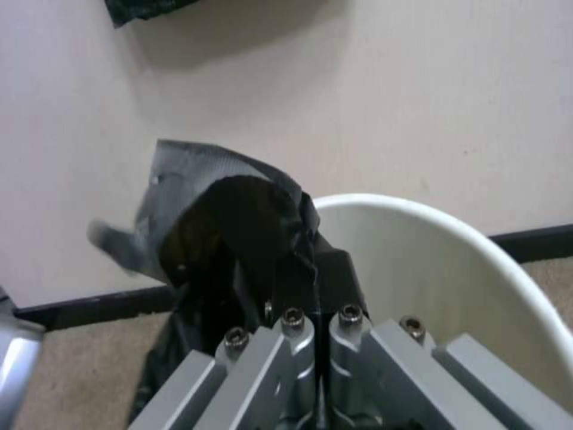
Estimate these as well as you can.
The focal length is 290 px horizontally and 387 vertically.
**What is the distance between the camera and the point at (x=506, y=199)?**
55.9 centimetres.

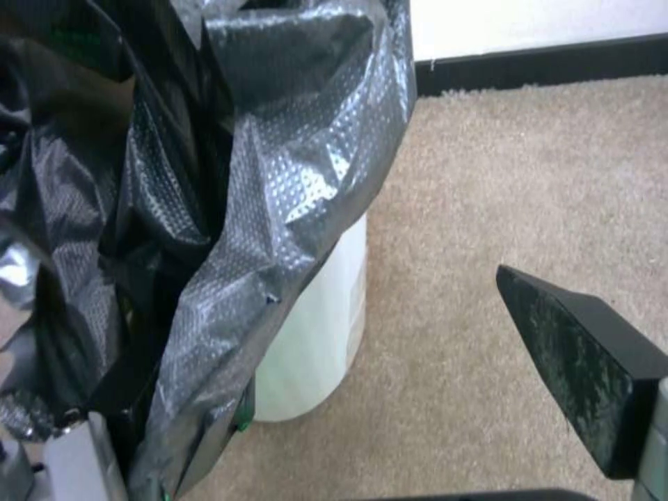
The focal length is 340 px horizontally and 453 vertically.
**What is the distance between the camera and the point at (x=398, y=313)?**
45.2 centimetres.

